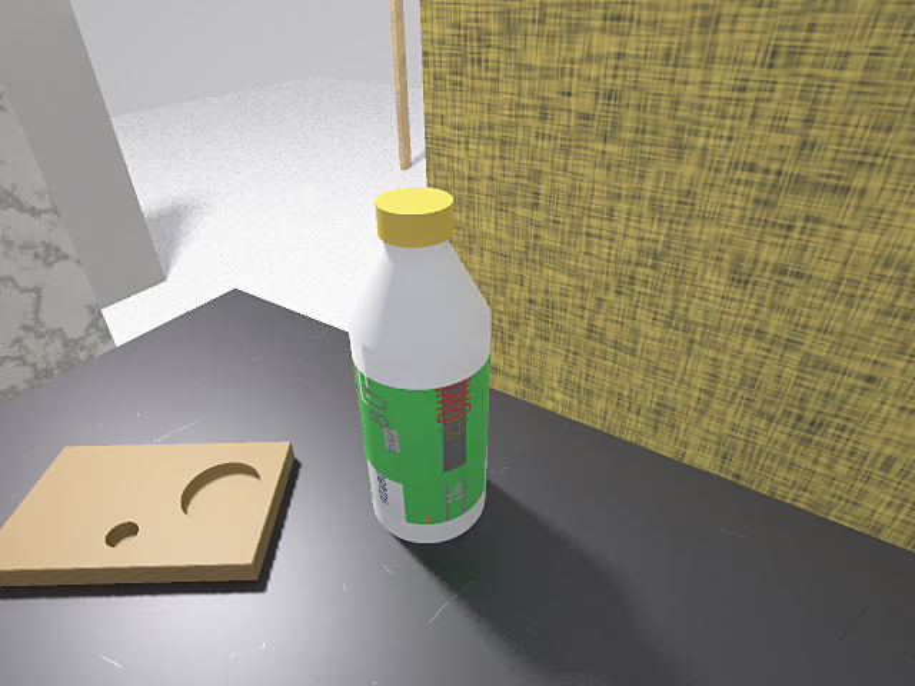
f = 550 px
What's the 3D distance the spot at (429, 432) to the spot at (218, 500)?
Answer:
5.4 inches
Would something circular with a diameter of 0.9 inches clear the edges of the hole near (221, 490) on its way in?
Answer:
Yes
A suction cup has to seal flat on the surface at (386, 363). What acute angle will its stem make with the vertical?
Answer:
90°
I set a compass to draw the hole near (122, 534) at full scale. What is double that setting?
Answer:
0.6 inches
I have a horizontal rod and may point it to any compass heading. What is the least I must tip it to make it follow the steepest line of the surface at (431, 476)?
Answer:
90°
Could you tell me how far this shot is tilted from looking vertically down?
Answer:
56°
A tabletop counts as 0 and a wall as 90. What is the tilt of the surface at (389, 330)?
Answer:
62°
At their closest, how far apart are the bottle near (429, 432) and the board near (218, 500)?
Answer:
2.0 inches
